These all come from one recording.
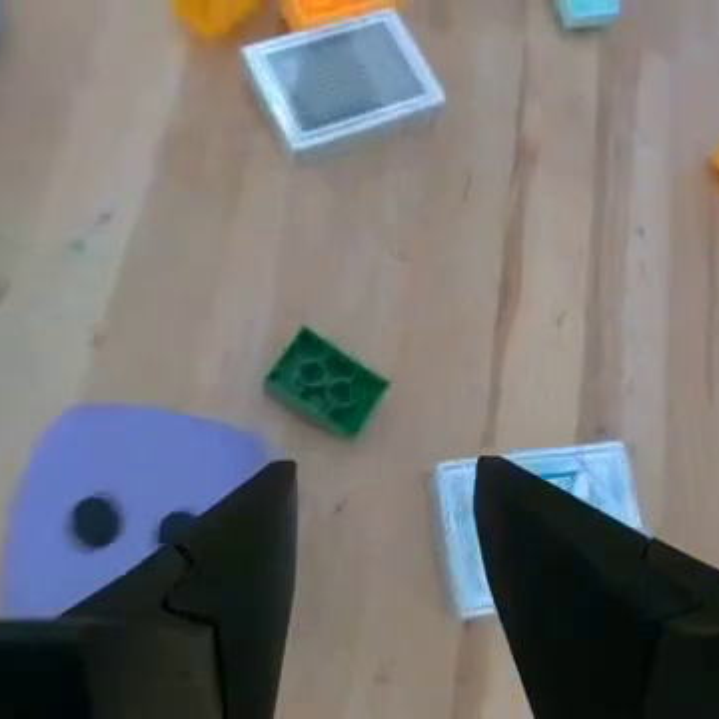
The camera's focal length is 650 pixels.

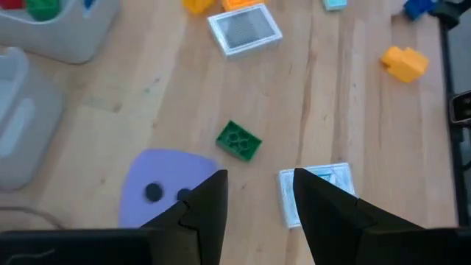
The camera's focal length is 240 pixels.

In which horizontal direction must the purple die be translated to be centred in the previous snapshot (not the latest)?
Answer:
right
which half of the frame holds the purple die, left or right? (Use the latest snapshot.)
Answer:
left
